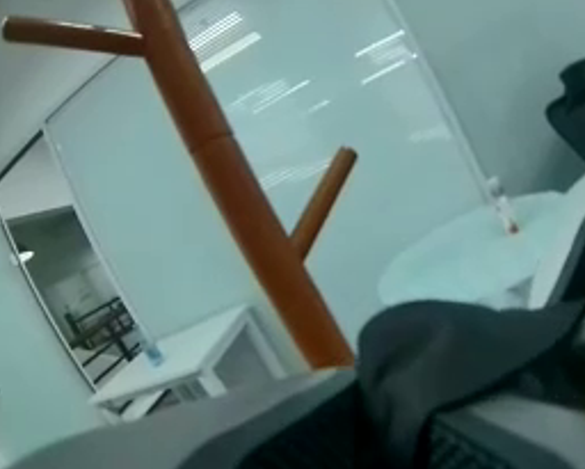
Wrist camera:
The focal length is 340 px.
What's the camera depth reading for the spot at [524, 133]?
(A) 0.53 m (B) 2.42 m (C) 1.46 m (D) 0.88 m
C
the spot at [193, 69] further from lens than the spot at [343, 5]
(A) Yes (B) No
B
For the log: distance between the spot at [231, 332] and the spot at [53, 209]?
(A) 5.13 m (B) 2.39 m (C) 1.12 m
B
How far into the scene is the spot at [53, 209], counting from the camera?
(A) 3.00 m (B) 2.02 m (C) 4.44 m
A
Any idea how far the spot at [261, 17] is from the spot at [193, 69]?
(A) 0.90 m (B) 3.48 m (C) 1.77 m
C
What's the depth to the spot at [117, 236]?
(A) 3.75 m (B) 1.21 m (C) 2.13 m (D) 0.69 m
C
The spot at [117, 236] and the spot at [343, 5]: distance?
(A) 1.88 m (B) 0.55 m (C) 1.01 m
A
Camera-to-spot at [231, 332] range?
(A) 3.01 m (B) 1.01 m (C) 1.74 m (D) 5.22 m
C
